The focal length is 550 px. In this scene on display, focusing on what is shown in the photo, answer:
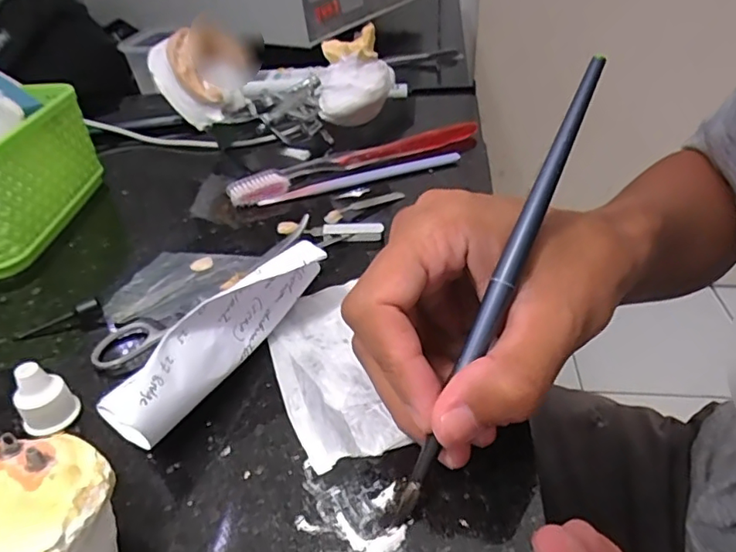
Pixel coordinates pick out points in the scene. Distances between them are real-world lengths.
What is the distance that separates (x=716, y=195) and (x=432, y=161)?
0.176m

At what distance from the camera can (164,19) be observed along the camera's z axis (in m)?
0.789

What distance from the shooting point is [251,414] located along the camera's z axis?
21.3cm

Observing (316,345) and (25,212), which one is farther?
(25,212)

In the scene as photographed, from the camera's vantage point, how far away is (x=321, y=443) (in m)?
0.197

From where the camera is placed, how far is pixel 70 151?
0.346 meters

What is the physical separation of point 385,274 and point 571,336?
0.063m

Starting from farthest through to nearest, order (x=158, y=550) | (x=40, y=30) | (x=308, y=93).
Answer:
(x=40, y=30)
(x=308, y=93)
(x=158, y=550)

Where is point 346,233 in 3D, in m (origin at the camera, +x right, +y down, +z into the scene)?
(-0.012, -0.024, 0.303)

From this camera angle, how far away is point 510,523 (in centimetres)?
17.2

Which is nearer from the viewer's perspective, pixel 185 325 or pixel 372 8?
pixel 185 325

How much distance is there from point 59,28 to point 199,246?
15.99 inches

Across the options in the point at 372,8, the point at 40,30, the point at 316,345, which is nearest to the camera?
the point at 316,345

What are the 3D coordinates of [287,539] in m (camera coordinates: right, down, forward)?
(-0.025, 0.083, 0.172)

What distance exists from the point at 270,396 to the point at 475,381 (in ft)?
0.301

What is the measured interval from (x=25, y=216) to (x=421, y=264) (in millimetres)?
239

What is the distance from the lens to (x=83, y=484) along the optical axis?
5.84 inches

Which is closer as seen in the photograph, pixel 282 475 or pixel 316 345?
pixel 282 475

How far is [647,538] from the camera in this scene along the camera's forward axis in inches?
15.62

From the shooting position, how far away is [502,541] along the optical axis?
0.168 meters

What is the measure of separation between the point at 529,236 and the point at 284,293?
4.40 inches

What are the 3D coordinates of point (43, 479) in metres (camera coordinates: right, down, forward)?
(-0.088, 0.055, 0.148)

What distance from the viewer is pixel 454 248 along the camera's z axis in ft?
0.588
